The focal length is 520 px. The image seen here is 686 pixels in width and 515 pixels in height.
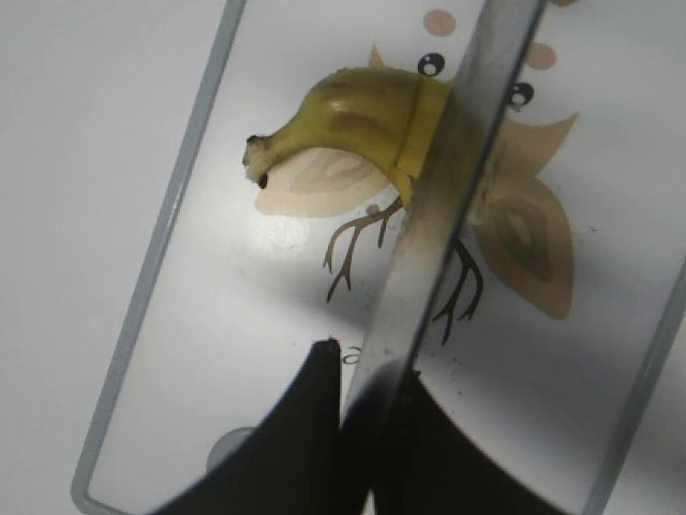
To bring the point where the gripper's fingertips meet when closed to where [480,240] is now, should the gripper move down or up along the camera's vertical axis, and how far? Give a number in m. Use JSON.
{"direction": "up", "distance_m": 0.033}

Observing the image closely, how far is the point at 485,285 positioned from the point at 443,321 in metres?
0.024

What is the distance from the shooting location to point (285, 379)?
0.784 feet

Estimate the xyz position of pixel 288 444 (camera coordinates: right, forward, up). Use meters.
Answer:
(-0.008, 0.077, -0.030)

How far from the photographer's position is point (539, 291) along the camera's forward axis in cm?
22.7

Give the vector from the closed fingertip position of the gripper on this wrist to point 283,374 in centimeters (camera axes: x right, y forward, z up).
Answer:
(-3.0, 11.9, -2.8)

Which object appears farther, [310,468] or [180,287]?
[180,287]

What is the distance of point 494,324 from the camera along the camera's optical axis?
23.0cm

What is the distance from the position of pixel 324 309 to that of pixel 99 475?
134mm

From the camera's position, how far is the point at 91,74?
0.770 feet

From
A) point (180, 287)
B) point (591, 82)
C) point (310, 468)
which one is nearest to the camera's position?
point (310, 468)

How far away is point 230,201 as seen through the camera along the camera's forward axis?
23.3 centimetres

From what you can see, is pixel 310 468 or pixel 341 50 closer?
pixel 310 468

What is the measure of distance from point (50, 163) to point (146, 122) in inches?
1.90

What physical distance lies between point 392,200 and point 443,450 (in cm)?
15.9

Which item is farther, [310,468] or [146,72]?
[146,72]

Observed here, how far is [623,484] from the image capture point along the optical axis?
23.4cm

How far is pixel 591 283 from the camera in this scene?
0.739 feet

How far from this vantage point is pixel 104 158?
0.780 feet

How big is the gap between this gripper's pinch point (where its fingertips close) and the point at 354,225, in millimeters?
117

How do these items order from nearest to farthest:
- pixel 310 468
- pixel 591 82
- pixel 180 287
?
pixel 310 468 < pixel 591 82 < pixel 180 287

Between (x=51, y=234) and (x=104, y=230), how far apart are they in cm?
2.5

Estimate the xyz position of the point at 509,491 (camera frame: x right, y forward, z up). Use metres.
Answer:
(0.020, 0.066, -0.031)

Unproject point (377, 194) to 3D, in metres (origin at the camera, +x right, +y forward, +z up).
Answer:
(0.014, 0.228, 0.020)

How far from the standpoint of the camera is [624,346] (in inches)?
8.92

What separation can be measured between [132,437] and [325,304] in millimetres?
111

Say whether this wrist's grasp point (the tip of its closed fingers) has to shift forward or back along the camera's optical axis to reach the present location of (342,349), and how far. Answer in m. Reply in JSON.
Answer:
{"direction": "forward", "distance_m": 0.115}
